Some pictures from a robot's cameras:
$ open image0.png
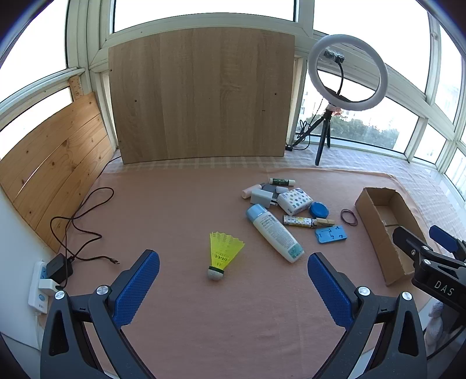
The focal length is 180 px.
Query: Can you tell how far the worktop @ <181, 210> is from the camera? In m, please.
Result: ~0.397 metres.
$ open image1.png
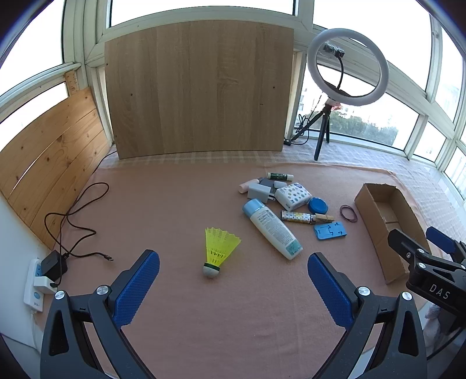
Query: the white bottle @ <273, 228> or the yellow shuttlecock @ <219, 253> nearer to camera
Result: The yellow shuttlecock.
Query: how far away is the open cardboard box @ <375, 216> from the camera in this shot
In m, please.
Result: ~0.319 metres.
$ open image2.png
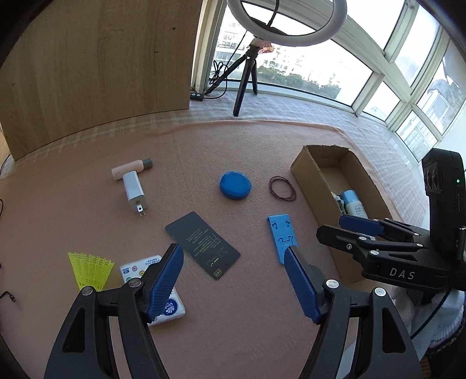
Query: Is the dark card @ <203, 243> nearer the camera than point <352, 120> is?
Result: Yep.
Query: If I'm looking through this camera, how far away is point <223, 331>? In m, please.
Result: ~0.175 metres.
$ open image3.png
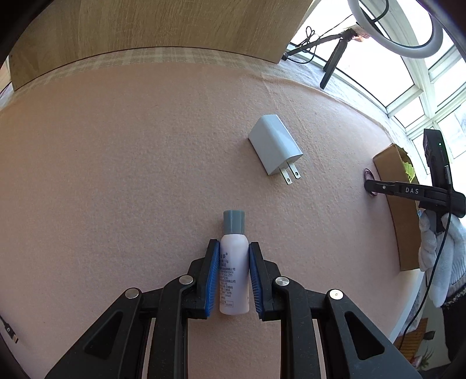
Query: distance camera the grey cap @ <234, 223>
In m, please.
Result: ~0.118 metres.
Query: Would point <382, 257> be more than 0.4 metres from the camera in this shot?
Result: Nope.
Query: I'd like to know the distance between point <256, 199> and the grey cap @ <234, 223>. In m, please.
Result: ~0.042 metres.
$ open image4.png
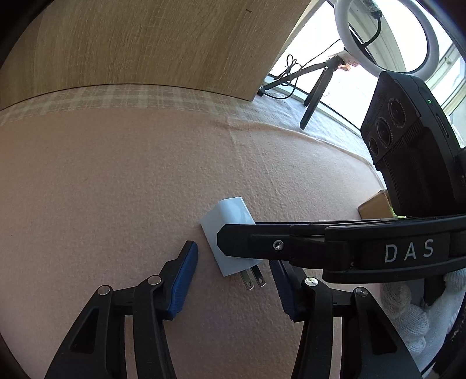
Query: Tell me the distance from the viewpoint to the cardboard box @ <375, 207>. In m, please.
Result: ~0.247 metres.
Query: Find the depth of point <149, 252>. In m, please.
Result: ~0.109 metres.
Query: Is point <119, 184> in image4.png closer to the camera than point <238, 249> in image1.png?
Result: Yep.
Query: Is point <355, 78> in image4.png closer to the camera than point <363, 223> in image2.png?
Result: Nope.
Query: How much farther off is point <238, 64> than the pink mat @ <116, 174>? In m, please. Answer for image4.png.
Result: ~0.098 metres.
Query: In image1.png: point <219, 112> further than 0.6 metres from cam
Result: Nope.
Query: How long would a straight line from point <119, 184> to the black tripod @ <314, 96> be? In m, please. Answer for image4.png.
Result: ~0.373 metres.
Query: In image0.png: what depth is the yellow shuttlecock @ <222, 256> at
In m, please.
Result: ~0.290 metres.
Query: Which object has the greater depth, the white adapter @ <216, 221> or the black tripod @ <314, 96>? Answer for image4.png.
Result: The black tripod.
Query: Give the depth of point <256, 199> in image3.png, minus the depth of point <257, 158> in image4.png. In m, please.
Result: -0.055 metres.
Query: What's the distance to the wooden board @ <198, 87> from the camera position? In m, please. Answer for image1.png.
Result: ~0.415 metres.
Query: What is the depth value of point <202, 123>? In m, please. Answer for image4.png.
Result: ~0.196 metres.
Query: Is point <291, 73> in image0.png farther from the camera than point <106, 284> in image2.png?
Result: Yep.
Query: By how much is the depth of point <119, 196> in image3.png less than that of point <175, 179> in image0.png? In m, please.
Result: 0.361 metres.
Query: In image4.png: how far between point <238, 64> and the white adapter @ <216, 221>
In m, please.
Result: ~0.244 metres.
